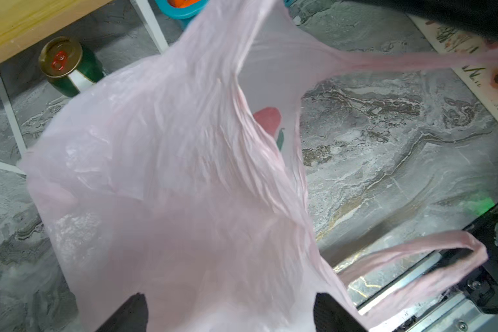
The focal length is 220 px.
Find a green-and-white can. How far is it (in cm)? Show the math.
Pixel: (71, 67)
Edge pixels: (48, 79), (89, 50)
Size in pixels = sqrt((89 - 48)^2 + (79 - 50)^2) = 50 px
Physical size: about 5.8 cm
Depth = focal length * physical size / size in pixels = 220 * 5.8 / 50 = 25.5 cm
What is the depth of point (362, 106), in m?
0.347
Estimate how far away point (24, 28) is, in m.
0.210
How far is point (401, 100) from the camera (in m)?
0.345
